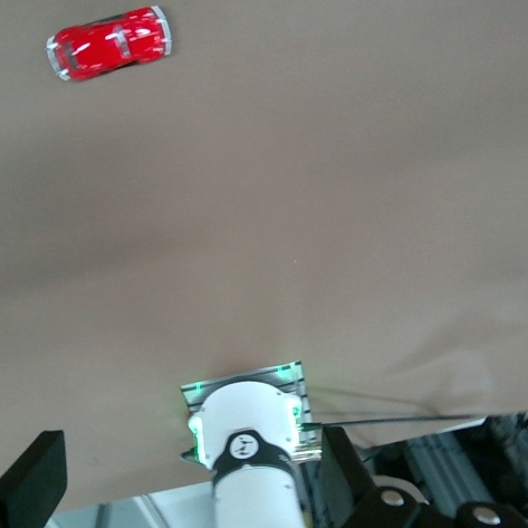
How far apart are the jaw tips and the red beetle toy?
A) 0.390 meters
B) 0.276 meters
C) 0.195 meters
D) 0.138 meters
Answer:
A) 0.390 meters
